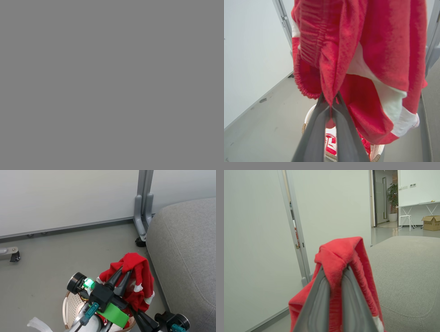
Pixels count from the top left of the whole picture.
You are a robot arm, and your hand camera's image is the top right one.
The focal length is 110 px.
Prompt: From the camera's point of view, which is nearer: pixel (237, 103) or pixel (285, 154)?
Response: Pixel (285, 154) is closest.

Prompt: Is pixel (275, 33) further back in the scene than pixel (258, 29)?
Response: Yes.

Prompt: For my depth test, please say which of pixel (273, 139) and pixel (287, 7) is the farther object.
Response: Pixel (287, 7) lies farther out.

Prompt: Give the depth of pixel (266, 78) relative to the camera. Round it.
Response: 0.77m from the camera.

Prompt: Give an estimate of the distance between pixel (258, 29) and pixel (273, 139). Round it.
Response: Roughly 0.67m.

